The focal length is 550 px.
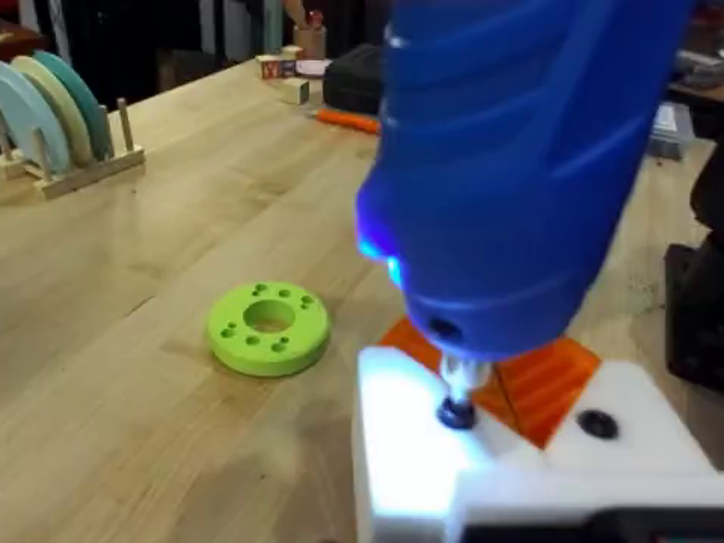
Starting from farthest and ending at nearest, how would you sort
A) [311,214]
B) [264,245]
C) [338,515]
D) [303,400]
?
[311,214], [264,245], [303,400], [338,515]

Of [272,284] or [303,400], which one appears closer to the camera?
[303,400]

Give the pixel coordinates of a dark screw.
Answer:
[456, 411]

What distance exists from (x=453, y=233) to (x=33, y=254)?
469 millimetres

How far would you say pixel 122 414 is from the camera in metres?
0.339

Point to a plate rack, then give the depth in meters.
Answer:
[86,177], 0.571 meters

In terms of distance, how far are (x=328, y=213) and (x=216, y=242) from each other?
0.123 m

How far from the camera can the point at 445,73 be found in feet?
0.326

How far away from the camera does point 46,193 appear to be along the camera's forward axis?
1.769 feet

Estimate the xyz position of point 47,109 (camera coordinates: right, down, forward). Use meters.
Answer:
(-0.297, -0.153, 0.506)

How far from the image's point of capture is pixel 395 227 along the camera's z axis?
0.118 m

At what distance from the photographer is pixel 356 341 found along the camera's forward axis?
1.363 ft

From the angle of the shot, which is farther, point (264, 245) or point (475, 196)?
point (264, 245)

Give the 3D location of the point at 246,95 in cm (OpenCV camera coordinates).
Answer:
(-18.1, -27.5, 85.4)

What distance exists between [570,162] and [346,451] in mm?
272

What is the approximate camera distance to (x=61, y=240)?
0.488 meters

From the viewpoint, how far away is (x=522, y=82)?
0.312ft

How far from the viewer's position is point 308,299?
1.383ft

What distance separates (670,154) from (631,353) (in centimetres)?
46.4
